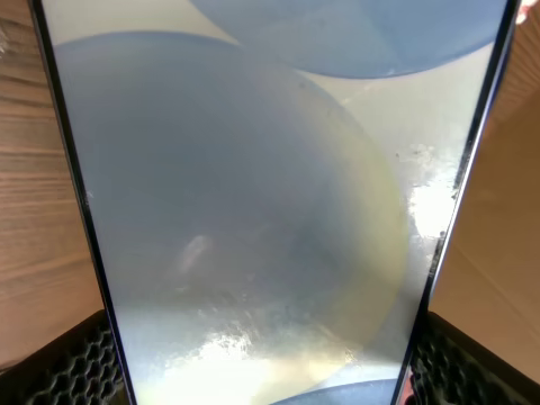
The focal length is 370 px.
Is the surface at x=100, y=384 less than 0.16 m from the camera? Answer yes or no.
Yes.
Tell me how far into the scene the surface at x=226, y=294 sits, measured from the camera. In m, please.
Estimated at 0.082 m.
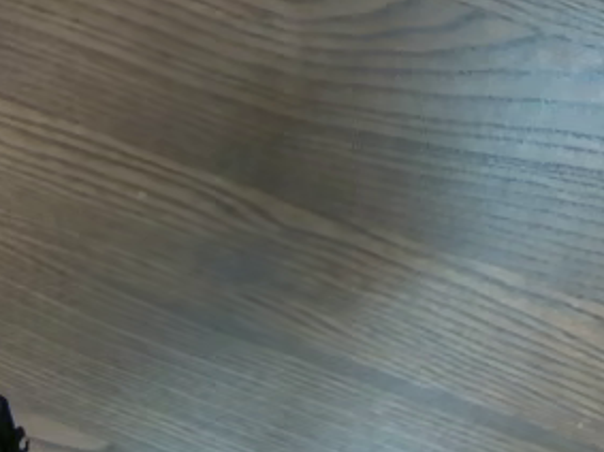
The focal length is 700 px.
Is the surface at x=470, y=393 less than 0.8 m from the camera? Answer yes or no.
Yes.
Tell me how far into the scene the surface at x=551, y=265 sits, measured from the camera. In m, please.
Estimated at 0.348 m.
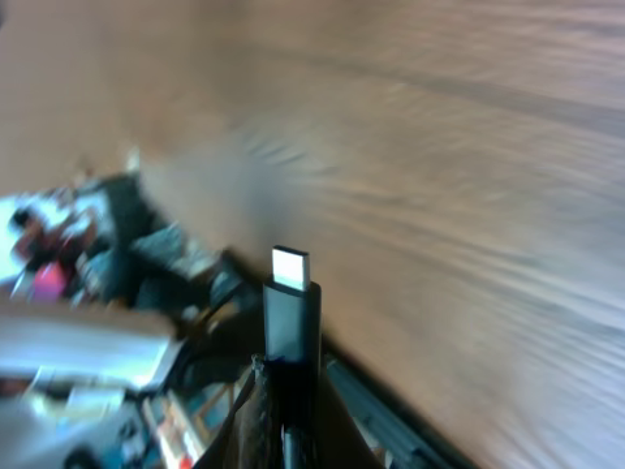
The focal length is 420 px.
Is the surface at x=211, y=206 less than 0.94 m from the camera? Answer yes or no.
Yes.
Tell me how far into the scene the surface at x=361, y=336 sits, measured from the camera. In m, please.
Estimated at 0.421 m.
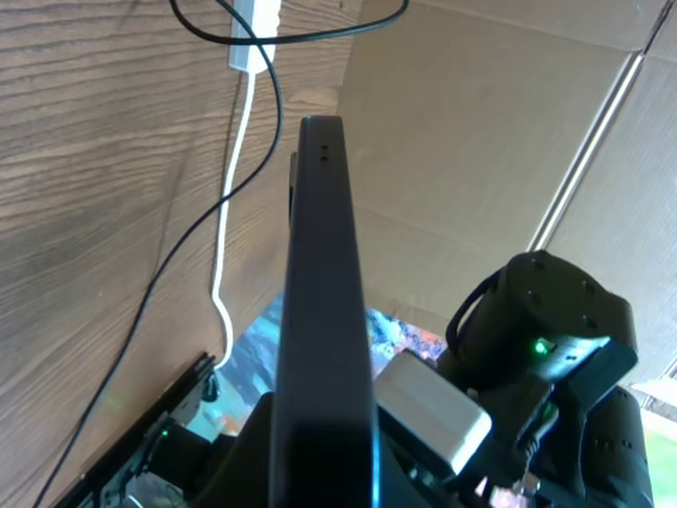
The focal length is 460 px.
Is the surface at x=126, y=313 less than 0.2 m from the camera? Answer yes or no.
No.
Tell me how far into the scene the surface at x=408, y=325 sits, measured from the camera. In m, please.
Estimated at 1.024 m.
